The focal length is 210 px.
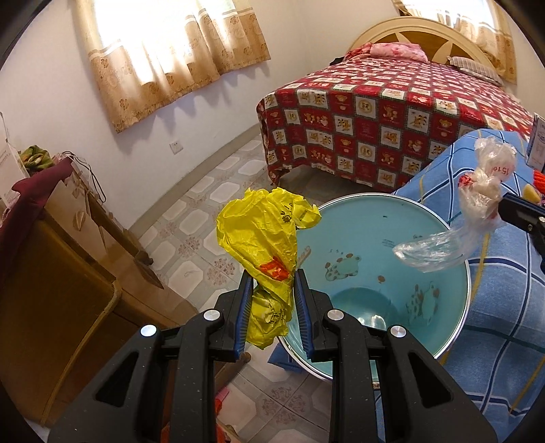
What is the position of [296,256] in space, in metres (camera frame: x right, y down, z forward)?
(0.014, 0.019, 0.121)

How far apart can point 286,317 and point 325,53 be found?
3.020 m

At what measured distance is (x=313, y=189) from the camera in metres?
1.181

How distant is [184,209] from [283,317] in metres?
1.468

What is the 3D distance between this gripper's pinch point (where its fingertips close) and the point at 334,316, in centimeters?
6.2

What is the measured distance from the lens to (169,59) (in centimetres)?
96.7

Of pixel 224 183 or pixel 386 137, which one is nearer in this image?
pixel 386 137

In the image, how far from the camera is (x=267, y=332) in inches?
4.24

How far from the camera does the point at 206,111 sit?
1459mm

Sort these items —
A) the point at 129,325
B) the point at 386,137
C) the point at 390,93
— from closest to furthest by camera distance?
1. the point at 129,325
2. the point at 390,93
3. the point at 386,137

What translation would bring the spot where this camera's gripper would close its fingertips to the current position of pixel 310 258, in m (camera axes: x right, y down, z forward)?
(0.053, 0.013, 0.159)

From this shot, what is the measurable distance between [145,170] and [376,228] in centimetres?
149.0

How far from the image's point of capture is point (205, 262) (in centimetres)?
104.7

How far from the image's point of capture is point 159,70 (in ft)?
3.079

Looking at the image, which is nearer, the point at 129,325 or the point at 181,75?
the point at 129,325

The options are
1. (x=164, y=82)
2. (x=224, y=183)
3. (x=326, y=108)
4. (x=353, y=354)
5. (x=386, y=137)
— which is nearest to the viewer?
(x=353, y=354)

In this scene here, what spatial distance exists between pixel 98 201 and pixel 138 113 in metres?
0.600

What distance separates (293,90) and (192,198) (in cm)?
106.3

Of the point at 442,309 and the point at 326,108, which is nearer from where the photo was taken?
the point at 442,309

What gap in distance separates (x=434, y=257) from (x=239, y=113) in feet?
6.377

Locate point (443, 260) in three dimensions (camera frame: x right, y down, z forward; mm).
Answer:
(144, 31, 132)

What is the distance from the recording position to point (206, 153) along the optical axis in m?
1.615

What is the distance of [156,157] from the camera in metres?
1.294

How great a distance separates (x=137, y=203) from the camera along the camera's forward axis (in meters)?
1.293

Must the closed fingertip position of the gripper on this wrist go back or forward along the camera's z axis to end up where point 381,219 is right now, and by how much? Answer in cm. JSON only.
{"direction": "forward", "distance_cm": 13.4}

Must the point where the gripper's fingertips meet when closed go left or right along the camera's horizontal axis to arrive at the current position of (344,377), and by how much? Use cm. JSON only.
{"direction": "right", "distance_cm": 2.0}

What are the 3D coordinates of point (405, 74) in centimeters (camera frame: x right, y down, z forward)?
(72.6, -82.3, 75.6)
